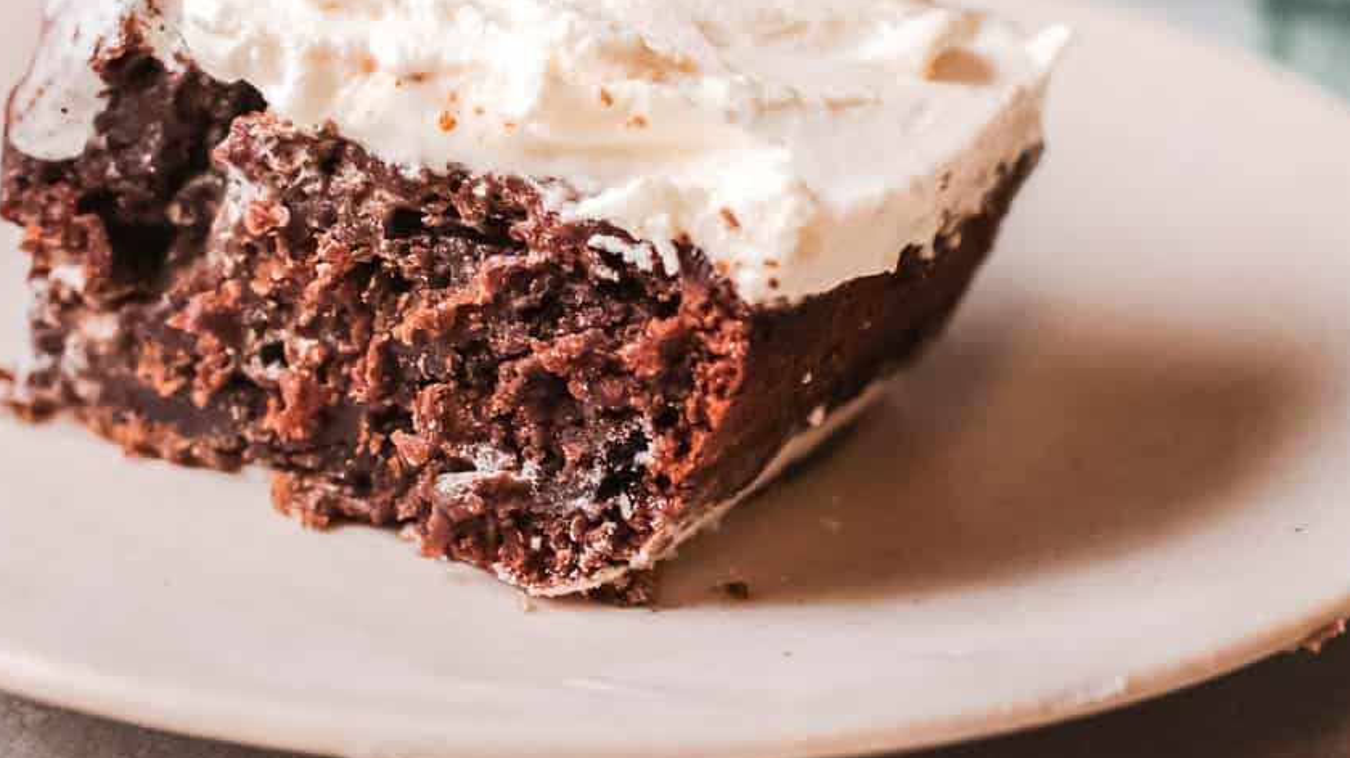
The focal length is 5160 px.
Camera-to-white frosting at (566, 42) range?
0.47 m

